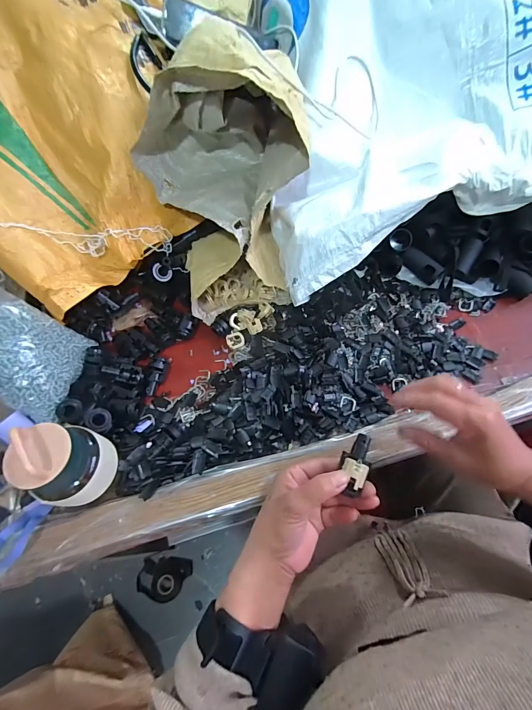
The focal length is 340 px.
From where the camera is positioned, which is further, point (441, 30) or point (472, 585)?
point (441, 30)

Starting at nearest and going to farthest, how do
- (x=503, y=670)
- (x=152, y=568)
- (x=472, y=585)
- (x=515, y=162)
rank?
(x=503, y=670)
(x=472, y=585)
(x=515, y=162)
(x=152, y=568)

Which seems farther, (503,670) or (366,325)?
(366,325)

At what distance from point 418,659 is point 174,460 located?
285 mm

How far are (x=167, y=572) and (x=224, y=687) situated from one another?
31.92 inches

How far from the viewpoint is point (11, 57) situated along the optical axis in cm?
42.1

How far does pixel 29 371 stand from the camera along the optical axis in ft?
1.28

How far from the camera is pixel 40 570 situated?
0.36 meters

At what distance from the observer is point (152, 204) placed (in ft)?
1.57

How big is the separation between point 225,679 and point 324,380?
0.30 metres

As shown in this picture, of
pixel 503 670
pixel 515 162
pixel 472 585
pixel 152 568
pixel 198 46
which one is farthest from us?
pixel 152 568

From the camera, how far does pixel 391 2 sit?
45.7cm

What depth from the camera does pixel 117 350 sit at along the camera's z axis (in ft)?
1.56

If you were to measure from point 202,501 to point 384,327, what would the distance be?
0.33 m

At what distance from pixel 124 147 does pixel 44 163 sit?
0.367 feet

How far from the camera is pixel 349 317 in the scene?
48.5 centimetres

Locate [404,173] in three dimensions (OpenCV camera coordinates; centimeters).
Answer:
(18.2, -23.8, 43.4)

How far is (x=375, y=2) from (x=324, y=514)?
0.66 m

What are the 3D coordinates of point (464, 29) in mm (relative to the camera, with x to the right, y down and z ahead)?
(268, -437, 442)

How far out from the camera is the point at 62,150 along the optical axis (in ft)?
1.49

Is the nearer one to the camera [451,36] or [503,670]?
[503,670]

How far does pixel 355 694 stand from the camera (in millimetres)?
185

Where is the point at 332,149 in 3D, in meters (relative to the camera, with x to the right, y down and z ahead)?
(0.095, -0.290, 0.471)
